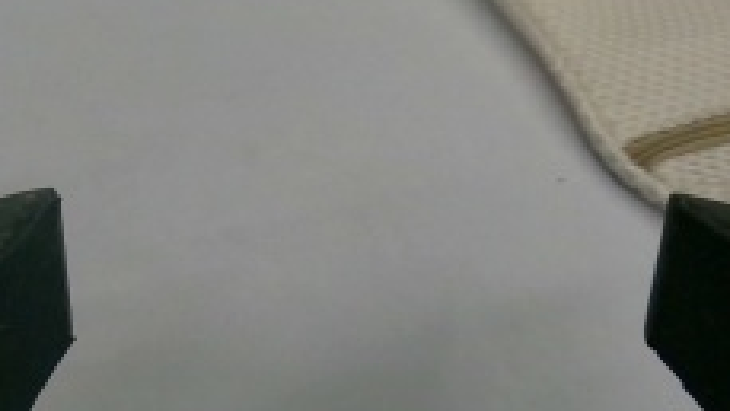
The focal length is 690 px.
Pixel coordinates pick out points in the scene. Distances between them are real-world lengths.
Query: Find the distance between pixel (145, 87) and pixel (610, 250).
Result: Roughly 12.8 centimetres.
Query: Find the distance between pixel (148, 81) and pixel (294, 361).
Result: Roughly 9.3 centimetres.
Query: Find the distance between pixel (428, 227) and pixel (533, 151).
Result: Roughly 3.9 centimetres.
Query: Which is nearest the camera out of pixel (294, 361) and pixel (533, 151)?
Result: Pixel (294, 361).
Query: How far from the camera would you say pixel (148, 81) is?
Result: Roughly 18.8 centimetres.
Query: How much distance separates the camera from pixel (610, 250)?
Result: Roughly 17.1 centimetres.
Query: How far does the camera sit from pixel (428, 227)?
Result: Roughly 16.8 centimetres.
